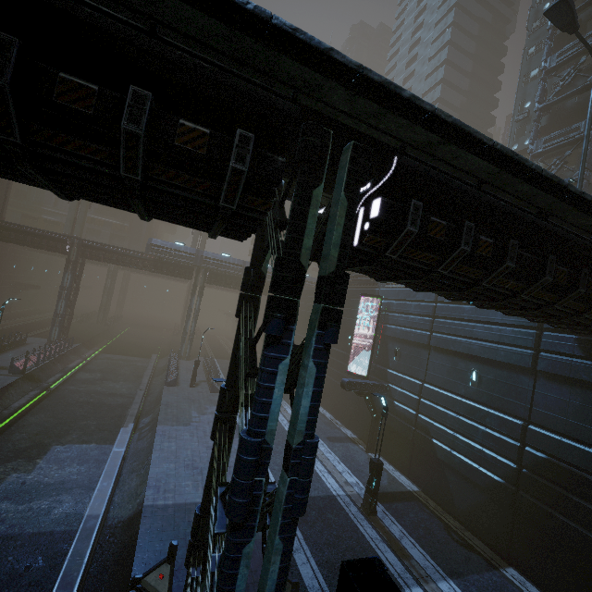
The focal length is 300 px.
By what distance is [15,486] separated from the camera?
42.9 feet

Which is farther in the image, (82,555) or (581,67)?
(581,67)

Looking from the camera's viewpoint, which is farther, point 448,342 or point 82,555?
point 448,342

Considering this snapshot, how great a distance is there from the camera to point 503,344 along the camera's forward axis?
14.7m

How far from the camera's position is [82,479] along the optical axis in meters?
14.3

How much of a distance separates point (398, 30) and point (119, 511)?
82716 millimetres

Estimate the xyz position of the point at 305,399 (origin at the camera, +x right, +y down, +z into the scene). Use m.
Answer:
(0.17, 1.78, 5.10)

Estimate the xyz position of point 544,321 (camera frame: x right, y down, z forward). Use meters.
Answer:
(8.43, 0.86, 10.05)

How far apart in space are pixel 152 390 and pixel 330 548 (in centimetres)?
2148

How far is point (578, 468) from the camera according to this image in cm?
1126

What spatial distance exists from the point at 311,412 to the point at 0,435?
21.0 metres

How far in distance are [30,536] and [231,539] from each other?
38.4ft

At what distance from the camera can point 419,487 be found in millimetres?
17469

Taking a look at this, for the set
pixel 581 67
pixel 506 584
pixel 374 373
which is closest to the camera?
pixel 506 584

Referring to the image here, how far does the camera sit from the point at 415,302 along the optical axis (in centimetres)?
2064

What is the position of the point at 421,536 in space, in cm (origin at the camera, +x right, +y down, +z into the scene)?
(564, 1080, 1332)

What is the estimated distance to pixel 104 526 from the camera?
11.8m

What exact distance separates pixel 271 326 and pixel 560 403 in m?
14.0

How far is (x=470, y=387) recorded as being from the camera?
51.9ft

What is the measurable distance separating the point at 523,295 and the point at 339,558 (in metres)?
11.4

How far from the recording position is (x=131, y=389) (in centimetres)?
2703

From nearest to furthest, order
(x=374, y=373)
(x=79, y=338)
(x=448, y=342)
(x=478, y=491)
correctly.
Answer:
1. (x=478, y=491)
2. (x=448, y=342)
3. (x=374, y=373)
4. (x=79, y=338)
